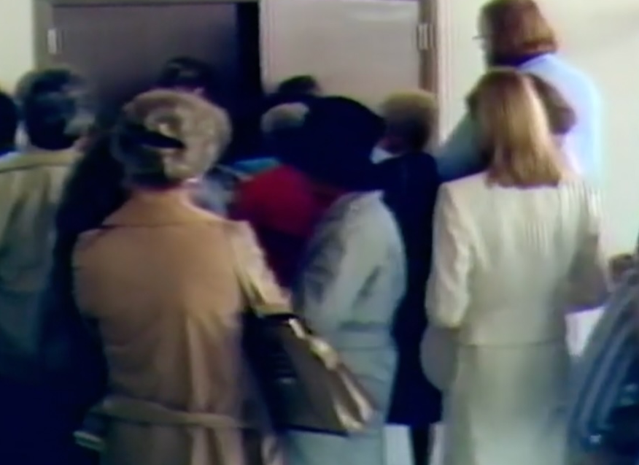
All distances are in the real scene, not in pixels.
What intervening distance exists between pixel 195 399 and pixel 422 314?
1.53 m

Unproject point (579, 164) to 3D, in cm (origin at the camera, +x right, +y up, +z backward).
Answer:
(80, 21, -442)

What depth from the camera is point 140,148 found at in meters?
3.07

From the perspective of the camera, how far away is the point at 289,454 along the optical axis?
367 centimetres

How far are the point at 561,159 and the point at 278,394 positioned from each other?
43.8 inches

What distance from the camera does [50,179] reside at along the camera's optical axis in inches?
149

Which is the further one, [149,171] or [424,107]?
[424,107]

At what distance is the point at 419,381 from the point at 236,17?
2824 millimetres

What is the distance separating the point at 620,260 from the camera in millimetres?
3721

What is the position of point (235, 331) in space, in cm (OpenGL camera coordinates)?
(-18, -21, -305)

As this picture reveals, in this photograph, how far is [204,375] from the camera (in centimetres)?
304

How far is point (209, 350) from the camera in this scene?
3039mm

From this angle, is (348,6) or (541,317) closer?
(541,317)

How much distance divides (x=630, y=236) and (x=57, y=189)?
12.4ft

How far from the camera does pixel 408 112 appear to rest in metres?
4.45

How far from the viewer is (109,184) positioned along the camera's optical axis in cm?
325

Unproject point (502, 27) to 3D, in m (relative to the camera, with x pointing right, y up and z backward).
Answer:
(0.56, 0.63, -4.42)

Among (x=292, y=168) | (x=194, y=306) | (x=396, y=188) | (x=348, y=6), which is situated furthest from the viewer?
(x=348, y=6)

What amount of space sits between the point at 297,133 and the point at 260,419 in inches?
34.2

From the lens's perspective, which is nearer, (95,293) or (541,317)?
(95,293)

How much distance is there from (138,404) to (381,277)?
89 cm

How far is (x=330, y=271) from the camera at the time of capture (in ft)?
11.9

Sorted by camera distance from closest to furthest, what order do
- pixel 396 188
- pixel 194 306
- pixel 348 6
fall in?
1. pixel 194 306
2. pixel 396 188
3. pixel 348 6
